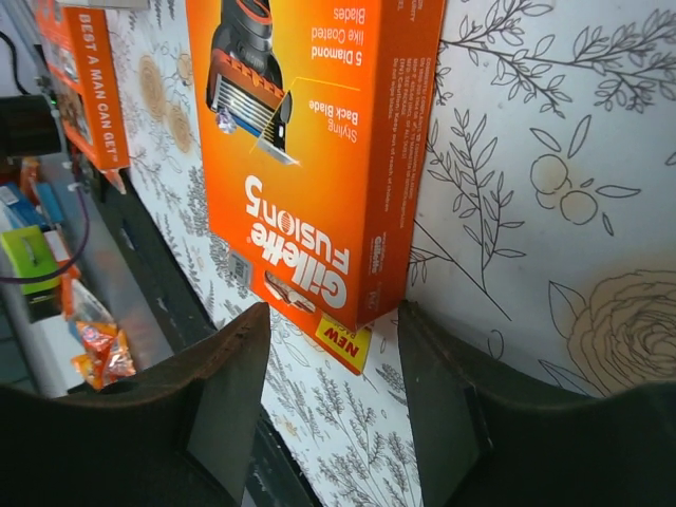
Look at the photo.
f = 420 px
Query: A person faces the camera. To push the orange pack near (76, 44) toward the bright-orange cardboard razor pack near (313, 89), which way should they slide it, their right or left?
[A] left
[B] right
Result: A
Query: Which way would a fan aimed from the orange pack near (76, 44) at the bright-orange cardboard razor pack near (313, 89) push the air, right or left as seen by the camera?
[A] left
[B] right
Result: B
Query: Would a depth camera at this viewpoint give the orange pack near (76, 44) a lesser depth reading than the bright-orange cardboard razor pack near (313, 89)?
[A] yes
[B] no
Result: B
